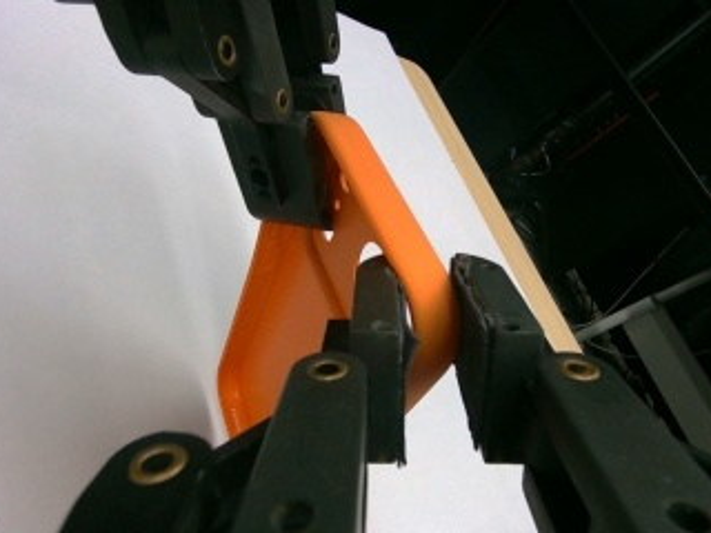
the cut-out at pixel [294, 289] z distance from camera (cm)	15.7
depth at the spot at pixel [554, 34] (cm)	136.2
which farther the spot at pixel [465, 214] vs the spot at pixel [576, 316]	spot at pixel [576, 316]
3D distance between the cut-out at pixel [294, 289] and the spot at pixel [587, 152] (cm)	206.2
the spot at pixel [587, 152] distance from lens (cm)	191.2
